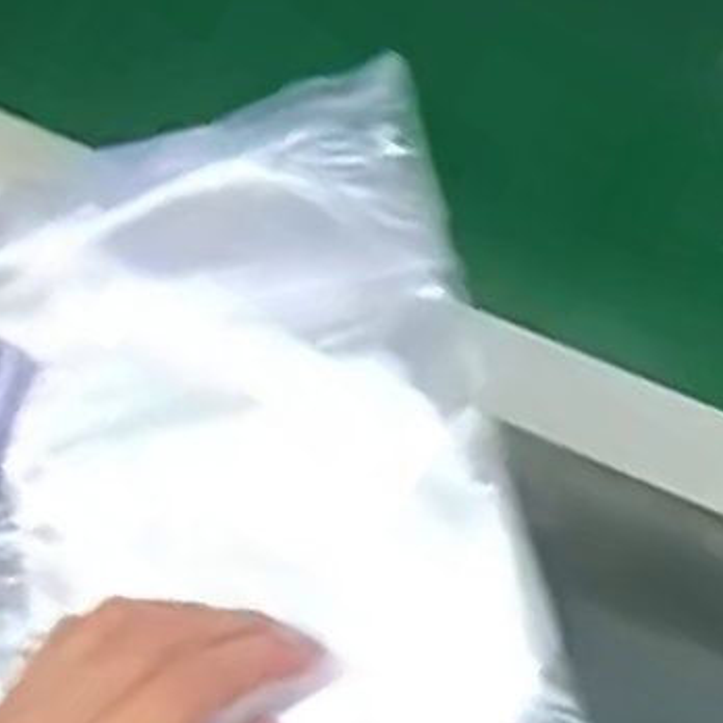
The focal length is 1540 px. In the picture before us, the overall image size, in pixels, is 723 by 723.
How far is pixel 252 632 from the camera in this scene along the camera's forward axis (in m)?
0.439

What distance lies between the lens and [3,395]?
50.6 cm

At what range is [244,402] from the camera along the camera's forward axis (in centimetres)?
51.2

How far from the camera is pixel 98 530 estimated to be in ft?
1.672

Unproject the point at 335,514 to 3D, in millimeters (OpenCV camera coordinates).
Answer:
(-8, 49, 502)

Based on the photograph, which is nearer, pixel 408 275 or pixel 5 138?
pixel 408 275

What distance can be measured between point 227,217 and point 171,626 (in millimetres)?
140

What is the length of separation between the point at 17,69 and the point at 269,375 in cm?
32.9

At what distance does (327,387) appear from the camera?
20.03 inches

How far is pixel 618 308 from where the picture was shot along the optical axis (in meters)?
1.037

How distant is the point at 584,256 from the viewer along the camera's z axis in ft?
3.356

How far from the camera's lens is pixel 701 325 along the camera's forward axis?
1.042 m

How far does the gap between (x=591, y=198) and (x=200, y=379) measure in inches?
21.89

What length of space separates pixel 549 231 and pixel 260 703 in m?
0.621

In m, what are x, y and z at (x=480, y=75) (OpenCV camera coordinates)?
(0.074, -0.178, 0.957)

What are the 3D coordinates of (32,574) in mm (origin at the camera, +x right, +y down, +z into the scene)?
(-107, 69, 506)

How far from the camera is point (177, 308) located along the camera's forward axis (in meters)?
0.510

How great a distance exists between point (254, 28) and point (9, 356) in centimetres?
40.7

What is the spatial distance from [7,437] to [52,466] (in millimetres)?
18

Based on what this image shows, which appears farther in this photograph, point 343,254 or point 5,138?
point 5,138
